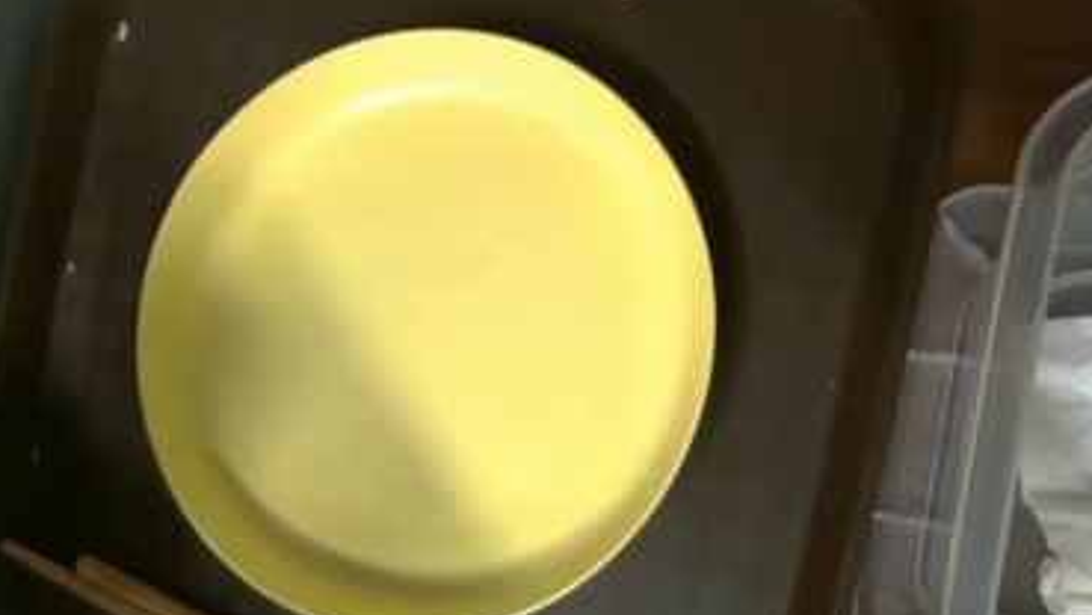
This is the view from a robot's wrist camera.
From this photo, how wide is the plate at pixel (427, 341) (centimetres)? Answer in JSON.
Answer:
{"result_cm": 18.8}
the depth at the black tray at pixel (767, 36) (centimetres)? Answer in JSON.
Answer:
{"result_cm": 28.3}
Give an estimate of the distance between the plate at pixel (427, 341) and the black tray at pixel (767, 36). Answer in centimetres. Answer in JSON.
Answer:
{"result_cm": 13.6}
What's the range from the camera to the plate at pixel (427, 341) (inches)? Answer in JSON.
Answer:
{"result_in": 12.2}
